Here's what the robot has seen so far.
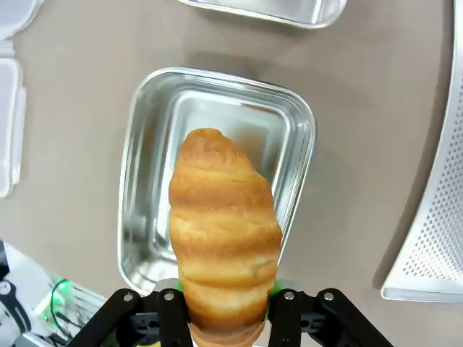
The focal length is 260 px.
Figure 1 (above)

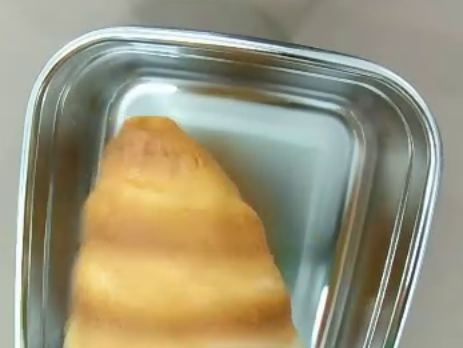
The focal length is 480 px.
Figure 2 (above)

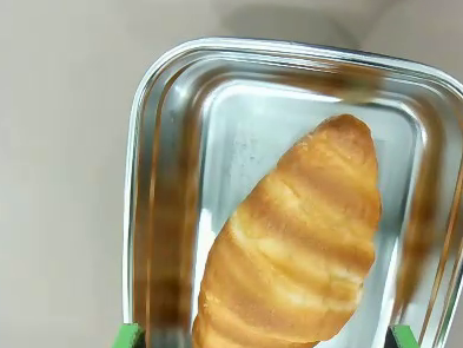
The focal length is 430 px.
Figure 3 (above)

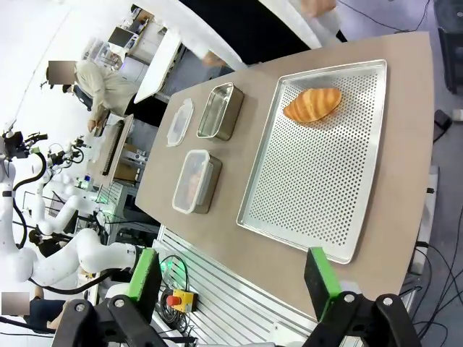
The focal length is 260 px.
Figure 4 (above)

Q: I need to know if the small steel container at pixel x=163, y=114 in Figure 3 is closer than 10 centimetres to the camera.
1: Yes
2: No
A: 2: No
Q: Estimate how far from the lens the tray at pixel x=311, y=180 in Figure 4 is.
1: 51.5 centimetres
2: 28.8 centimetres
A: 1: 51.5 centimetres
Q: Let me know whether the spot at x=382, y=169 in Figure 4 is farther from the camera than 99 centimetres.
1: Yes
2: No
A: 2: No
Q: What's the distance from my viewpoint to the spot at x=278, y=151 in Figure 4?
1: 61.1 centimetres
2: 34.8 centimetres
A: 1: 61.1 centimetres
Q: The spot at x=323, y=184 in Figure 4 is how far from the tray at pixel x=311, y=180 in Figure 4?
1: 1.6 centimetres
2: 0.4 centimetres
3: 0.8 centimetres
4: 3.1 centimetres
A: 4: 3.1 centimetres
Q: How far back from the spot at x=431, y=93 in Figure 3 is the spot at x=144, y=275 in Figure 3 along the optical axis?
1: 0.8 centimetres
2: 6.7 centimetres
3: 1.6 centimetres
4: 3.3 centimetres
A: 4: 3.3 centimetres
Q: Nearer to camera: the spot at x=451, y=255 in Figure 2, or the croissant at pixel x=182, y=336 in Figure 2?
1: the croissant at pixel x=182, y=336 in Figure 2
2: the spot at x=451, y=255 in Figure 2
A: 1: the croissant at pixel x=182, y=336 in Figure 2
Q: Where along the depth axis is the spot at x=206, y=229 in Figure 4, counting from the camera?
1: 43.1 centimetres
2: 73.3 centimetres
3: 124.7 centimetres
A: 2: 73.3 centimetres
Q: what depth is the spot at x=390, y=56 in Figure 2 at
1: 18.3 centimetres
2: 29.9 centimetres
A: 1: 18.3 centimetres
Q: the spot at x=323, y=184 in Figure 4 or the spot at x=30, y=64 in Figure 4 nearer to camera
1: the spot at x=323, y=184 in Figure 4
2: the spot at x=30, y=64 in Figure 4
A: 1: the spot at x=323, y=184 in Figure 4
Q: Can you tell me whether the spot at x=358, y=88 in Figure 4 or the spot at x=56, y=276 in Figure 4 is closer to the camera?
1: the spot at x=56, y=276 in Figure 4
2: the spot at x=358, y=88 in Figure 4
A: 2: the spot at x=358, y=88 in Figure 4
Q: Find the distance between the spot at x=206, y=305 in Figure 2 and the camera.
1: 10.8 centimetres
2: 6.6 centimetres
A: 1: 10.8 centimetres
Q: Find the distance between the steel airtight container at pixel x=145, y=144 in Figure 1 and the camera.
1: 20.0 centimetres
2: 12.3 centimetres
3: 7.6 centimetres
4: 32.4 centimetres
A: 1: 20.0 centimetres
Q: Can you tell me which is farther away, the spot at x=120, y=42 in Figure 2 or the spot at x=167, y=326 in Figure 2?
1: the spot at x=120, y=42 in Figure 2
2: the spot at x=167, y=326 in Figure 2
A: 1: the spot at x=120, y=42 in Figure 2
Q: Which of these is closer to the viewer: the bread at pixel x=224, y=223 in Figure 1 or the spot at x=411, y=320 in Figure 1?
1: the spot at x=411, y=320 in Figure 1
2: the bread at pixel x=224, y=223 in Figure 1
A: 2: the bread at pixel x=224, y=223 in Figure 1
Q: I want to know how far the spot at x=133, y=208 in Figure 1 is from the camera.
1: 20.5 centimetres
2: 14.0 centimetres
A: 1: 20.5 centimetres
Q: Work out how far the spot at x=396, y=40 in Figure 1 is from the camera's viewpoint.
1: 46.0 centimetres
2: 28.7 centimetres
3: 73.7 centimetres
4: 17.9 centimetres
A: 4: 17.9 centimetres
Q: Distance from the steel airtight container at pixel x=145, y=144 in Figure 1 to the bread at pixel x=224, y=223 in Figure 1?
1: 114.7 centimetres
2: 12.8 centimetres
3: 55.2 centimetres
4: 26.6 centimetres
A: 2: 12.8 centimetres
